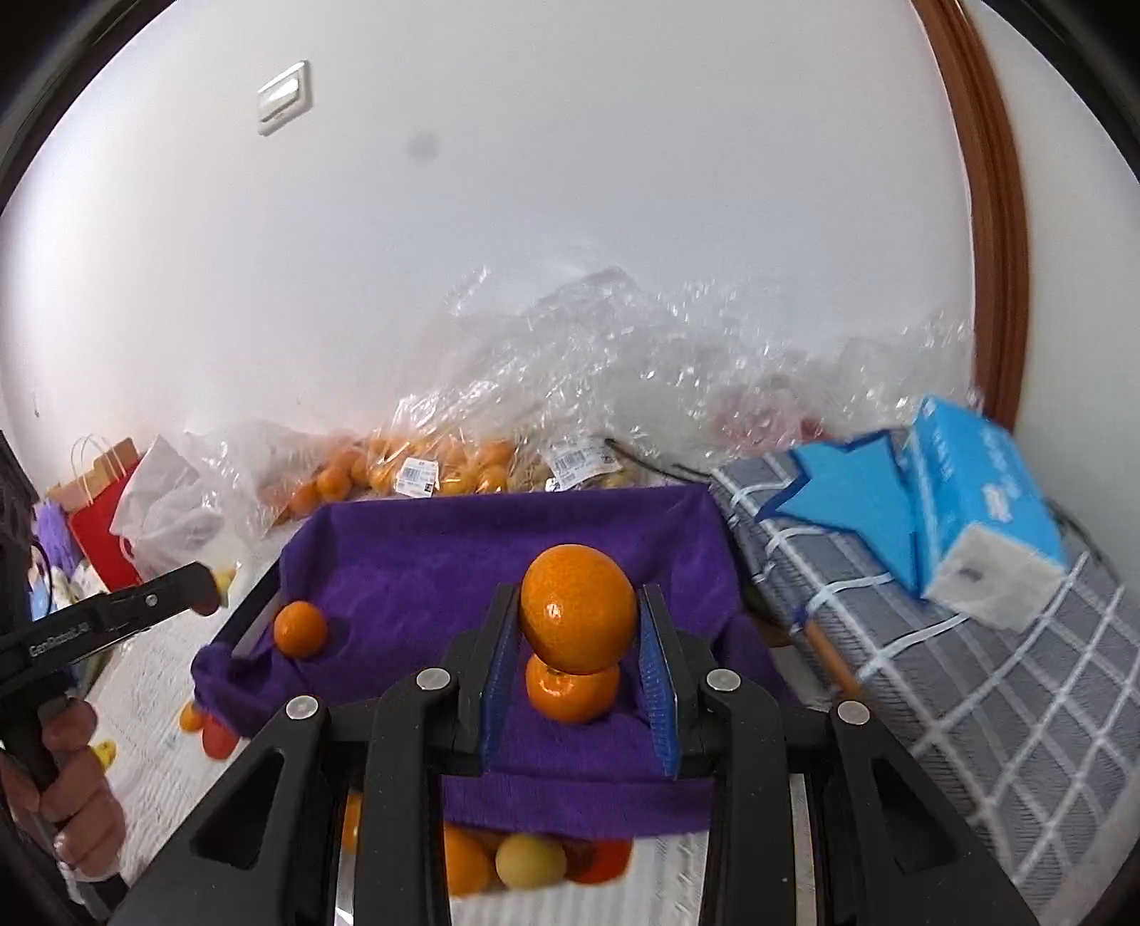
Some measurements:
Operator: If the image is given a quarter turn counterclockwise, would the orange fruit near (x=576, y=599) end up above or below the tangerine near (x=298, y=625)?
(A) above (B) below
Robot: (A)
Operator: A speaker who always confuses left and right asks for 'the left one' of the tangerine near (x=298, y=625) and the orange fruit near (x=576, y=599) in this picture. Which do they actually want, the tangerine near (x=298, y=625) or the orange fruit near (x=576, y=599)?
(A) the orange fruit (B) the tangerine
Robot: (A)
Operator: If the tangerine near (x=298, y=625) and the orange fruit near (x=576, y=599) swapped places, would the tangerine near (x=298, y=625) look smaller to the camera afterward?
(A) no (B) yes
Robot: (A)
